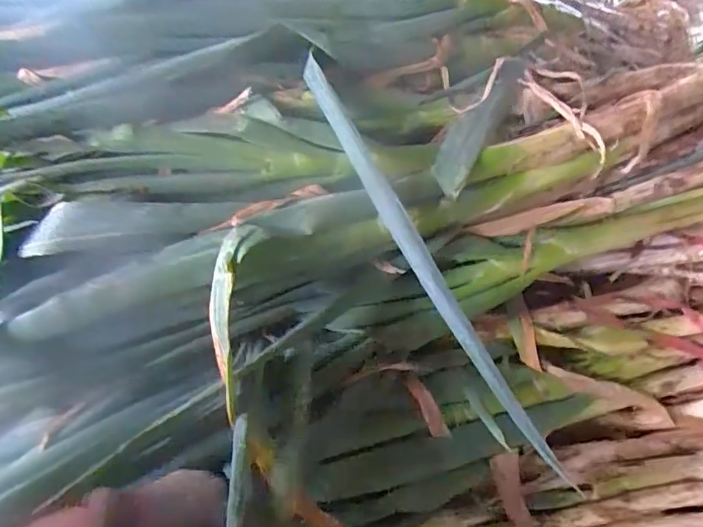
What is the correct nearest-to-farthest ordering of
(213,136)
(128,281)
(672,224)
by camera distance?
(128,281) < (213,136) < (672,224)

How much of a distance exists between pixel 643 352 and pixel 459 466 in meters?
0.214

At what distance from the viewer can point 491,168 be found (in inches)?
17.21

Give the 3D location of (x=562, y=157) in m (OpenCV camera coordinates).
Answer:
(0.185, -0.093, 0.445)

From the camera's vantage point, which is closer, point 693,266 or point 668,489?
point 668,489

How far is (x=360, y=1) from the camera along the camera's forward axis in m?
0.476

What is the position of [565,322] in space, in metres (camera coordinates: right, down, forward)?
(0.210, 0.058, 0.497)

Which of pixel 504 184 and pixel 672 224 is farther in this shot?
pixel 672 224

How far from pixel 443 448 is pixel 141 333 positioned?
278 millimetres

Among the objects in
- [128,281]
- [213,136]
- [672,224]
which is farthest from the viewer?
[672,224]

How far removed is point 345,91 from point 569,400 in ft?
1.226

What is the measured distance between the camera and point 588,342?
0.488 meters

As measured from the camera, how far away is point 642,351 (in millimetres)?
493

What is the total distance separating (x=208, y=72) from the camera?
45.6 centimetres

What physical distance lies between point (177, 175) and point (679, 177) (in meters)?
0.456

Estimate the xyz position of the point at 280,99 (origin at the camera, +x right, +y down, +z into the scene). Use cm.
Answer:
(-6.6, -15.1, 46.8)

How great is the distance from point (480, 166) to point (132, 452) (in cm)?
36.8

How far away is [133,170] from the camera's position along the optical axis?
42.6 cm

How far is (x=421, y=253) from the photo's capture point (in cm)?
36.5

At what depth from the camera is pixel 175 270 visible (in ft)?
1.281

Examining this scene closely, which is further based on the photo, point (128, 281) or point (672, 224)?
point (672, 224)

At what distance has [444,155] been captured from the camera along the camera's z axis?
1.413 ft

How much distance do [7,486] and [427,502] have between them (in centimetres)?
33.8
